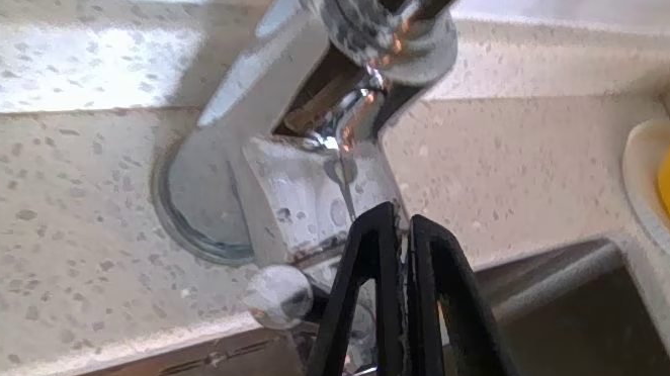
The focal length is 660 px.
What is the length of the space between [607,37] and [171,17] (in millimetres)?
288

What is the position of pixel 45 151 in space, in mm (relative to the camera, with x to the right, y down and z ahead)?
(-98, -12, 223)

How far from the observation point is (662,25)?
43.1cm

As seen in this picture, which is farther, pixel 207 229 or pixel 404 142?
pixel 404 142

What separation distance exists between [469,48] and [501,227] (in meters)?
0.09

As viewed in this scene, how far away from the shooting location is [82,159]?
0.23 meters

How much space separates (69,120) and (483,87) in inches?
8.90

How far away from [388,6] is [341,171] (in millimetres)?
44

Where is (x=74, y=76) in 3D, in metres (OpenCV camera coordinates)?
(-0.086, -0.037, 0.220)

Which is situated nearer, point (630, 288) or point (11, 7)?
point (11, 7)

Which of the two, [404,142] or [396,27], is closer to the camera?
[396,27]

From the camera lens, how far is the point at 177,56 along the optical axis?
232 mm

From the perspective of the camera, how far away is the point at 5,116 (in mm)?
223

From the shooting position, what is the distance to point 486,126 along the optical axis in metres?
0.38

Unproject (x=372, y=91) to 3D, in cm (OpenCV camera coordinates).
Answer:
(0.9, -2.4, 16.9)

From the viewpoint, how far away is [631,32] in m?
0.42

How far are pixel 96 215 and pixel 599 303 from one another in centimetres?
32.8

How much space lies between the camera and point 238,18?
23.7cm

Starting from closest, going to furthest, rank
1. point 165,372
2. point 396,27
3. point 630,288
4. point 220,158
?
point 396,27 < point 220,158 < point 165,372 < point 630,288

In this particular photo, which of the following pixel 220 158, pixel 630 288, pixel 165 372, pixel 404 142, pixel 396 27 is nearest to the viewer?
pixel 396 27

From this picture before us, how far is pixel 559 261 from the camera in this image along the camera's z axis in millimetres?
421

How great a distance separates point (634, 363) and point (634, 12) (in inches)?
8.37

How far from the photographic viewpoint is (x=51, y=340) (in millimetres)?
193
